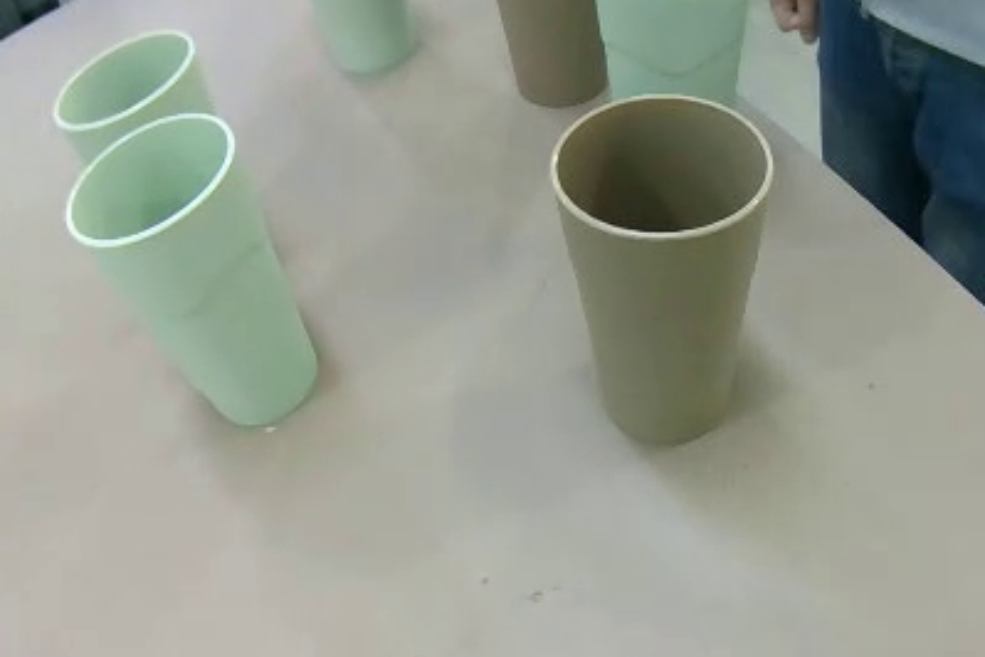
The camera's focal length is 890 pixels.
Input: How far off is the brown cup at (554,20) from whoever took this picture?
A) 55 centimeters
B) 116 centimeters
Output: A) 55 centimeters
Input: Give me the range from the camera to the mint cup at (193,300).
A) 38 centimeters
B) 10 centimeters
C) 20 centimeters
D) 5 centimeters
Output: A) 38 centimeters
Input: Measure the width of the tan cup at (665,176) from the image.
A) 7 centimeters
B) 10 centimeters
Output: A) 7 centimeters
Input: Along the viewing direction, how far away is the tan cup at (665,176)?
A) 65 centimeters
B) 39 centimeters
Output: B) 39 centimeters
